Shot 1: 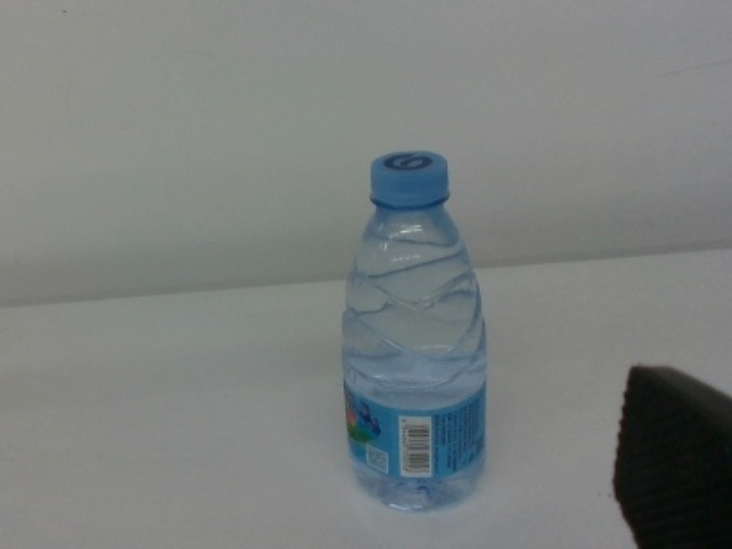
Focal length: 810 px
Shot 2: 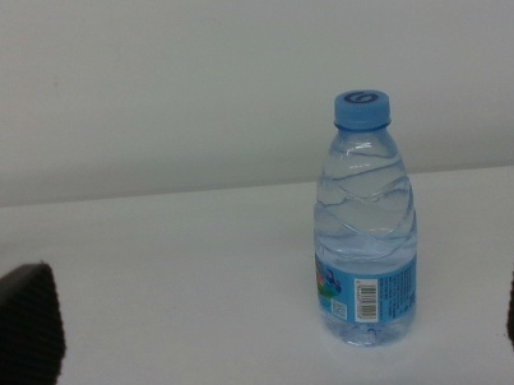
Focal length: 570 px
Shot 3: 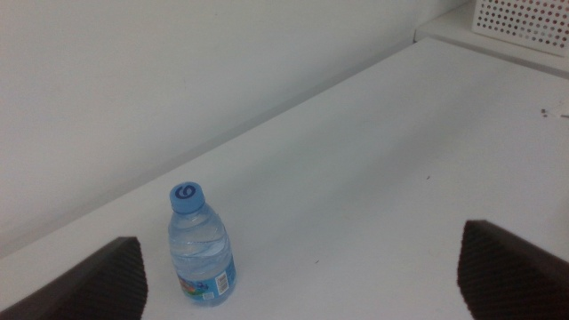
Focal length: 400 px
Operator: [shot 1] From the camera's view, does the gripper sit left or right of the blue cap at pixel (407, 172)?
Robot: left
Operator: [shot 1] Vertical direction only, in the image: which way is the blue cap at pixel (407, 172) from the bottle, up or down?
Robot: up
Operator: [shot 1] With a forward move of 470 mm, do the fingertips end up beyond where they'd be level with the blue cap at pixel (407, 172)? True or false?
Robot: True.
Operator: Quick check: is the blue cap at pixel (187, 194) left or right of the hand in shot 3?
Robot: left
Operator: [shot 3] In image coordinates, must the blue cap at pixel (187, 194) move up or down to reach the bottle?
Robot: down
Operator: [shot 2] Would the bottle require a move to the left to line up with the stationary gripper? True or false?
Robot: True.
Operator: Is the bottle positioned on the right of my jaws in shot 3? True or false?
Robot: False.
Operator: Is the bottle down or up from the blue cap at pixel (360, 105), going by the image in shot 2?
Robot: down
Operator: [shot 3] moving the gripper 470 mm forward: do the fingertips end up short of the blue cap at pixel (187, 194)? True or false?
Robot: False.
